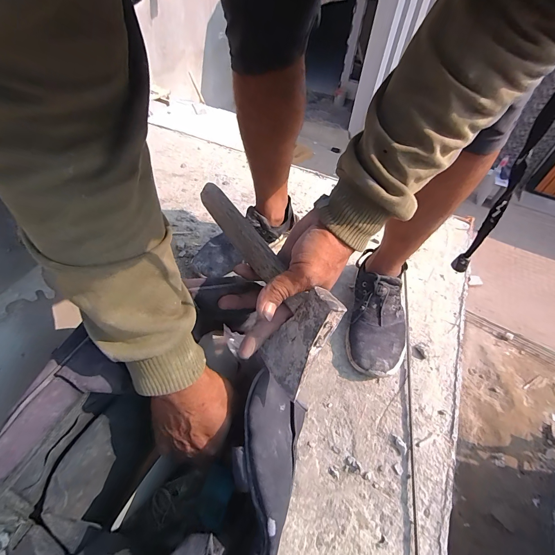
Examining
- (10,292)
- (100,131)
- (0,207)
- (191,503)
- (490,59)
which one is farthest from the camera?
(191,503)

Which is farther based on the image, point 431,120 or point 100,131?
point 431,120

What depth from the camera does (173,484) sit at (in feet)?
1.445

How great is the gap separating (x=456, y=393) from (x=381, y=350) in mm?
164

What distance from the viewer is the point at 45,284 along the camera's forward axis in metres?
0.405

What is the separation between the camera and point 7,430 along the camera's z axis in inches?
10.03

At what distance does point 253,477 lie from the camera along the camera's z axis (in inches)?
11.58

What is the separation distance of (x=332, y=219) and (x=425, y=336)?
1.568 feet

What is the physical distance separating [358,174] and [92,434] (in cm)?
40.3

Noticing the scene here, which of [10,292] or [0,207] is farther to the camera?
[10,292]

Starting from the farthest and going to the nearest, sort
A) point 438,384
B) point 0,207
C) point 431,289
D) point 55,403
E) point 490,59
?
point 431,289, point 438,384, point 0,207, point 55,403, point 490,59

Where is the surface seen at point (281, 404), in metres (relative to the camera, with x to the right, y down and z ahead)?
(0.004, 0.142, 0.350)

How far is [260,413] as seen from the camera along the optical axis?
0.325 metres

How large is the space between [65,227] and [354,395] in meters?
0.529

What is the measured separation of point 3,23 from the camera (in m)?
0.140

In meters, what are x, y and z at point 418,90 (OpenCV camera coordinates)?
(0.118, -0.156, 0.261)

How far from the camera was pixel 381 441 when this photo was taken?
0.534 metres

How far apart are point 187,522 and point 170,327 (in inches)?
12.96

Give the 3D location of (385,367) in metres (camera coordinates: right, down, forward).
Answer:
(0.198, 0.165, 0.575)

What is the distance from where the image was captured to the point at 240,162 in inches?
40.56

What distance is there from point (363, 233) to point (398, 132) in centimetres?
9.3

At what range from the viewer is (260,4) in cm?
42.7

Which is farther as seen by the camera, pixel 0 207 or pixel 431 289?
pixel 431 289
